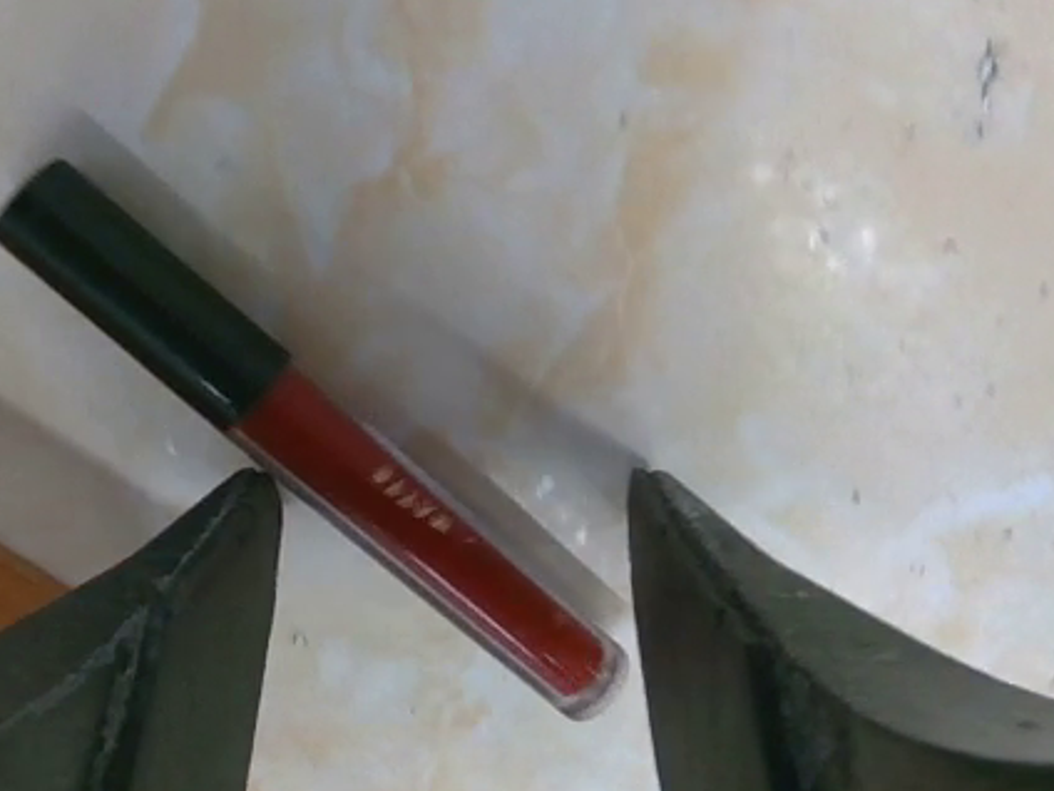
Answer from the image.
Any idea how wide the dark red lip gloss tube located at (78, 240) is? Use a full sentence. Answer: The dark red lip gloss tube located at (78, 240) has a width of 1.2 cm.
